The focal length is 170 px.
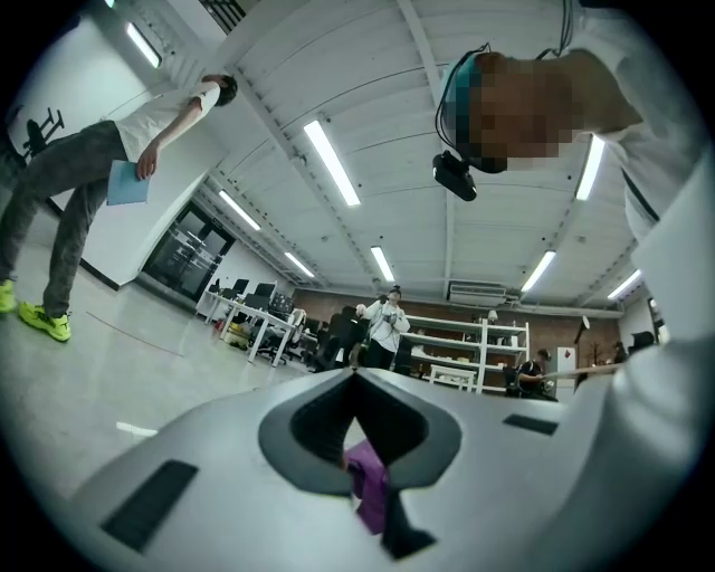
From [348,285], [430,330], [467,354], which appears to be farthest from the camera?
[348,285]

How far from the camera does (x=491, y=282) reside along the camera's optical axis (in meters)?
3.276

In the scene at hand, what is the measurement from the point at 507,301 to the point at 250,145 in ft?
19.955

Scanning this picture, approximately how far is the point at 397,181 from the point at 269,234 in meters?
3.287

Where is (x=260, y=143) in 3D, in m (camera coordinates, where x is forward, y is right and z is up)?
(1.919, -1.452, 2.181)

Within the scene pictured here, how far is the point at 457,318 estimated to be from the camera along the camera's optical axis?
3887mm

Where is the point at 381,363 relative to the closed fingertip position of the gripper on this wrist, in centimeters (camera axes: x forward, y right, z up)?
(180.2, 30.0, -88.6)

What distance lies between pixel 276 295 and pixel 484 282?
169.21 inches

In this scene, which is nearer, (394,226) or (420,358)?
(394,226)

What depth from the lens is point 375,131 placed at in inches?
61.11

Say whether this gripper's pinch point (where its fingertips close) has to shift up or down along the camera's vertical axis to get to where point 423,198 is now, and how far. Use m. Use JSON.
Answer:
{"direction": "up", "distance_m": 1.331}

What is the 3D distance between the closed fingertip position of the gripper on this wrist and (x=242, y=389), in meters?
1.548

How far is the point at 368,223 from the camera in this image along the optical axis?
119.46 inches

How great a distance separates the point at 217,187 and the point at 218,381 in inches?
160.51

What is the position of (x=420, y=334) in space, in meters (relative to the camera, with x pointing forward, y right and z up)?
(3.662, 1.489, -1.127)

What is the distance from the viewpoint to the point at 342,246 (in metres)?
3.901

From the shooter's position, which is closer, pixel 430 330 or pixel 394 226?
pixel 394 226

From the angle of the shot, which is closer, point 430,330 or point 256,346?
point 256,346

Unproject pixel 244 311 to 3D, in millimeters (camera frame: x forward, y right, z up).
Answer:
(2656, -1977, -450)

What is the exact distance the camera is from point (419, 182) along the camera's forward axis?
200.7 centimetres

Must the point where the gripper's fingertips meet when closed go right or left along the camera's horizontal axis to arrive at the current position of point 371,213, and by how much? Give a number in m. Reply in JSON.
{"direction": "right", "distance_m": 0.262}

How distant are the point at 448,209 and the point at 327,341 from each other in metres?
2.341

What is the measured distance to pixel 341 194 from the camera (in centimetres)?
258.5

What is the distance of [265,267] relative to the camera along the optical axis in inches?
203.11

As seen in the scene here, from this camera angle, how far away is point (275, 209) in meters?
3.314

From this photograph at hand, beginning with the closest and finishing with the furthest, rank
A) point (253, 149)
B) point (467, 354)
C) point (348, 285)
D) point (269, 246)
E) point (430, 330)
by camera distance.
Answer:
1. point (253, 149)
2. point (467, 354)
3. point (430, 330)
4. point (269, 246)
5. point (348, 285)

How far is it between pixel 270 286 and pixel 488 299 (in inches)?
183.95
